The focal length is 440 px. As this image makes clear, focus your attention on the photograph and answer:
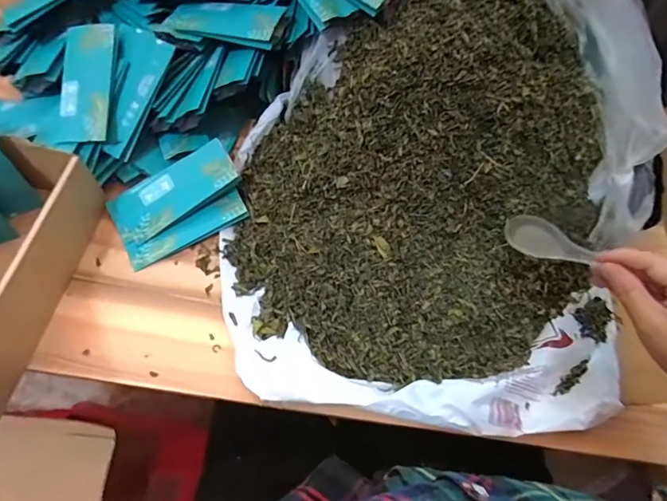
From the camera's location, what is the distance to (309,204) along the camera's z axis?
0.45m

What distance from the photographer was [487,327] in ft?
1.39

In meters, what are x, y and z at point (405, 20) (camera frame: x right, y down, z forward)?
(0.074, -0.237, 0.457)

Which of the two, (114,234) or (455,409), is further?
(114,234)

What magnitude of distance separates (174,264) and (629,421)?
1.596ft

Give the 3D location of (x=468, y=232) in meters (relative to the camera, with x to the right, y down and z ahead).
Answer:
(0.136, -0.018, 0.447)

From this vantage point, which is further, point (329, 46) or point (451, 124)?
point (329, 46)

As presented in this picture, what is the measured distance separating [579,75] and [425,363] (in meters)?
0.34

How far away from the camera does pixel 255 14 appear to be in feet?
1.56

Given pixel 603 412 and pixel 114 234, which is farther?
pixel 114 234

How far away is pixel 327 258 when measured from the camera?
431 mm

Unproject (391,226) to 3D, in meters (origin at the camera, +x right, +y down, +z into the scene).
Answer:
(0.057, -0.024, 0.437)

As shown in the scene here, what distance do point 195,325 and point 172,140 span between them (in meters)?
0.21

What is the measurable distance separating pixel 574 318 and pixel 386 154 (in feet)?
0.83

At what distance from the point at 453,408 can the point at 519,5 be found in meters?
0.41

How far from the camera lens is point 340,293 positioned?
42.5 cm

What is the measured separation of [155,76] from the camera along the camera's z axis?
477 mm

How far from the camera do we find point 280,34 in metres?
0.48

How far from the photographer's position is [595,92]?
0.46 m

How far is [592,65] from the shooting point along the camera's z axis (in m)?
0.48

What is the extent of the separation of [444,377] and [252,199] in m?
0.28
